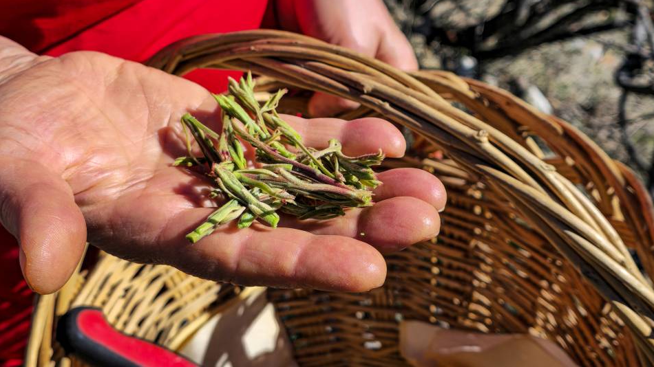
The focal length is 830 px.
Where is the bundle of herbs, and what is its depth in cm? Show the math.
Pixel: (272, 166)
Opposite edges: (187, 138), (371, 198)
Apparent size = sqrt((371 - 187)**2 + (198 - 138)**2) = 194 px
Actual size ~ 6.8 cm
Depth = focal length * actual size / apparent size = 830 * 6.8 / 194 = 29.1 cm
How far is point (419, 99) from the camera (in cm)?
29.5
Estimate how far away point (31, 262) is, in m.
0.229
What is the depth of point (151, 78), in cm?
31.7
